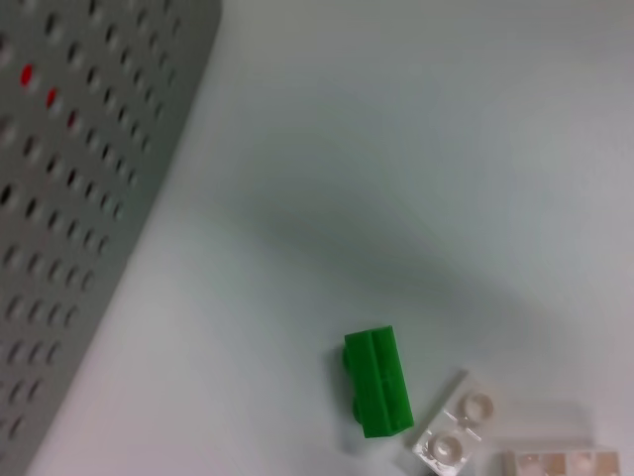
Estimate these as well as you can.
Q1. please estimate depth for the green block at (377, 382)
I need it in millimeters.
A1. 179

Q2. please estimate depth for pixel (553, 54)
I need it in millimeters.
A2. 216

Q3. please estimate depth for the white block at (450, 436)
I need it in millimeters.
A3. 184

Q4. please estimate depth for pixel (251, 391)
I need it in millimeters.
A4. 195

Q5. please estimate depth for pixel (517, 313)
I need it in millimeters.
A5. 200

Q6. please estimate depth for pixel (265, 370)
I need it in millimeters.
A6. 196

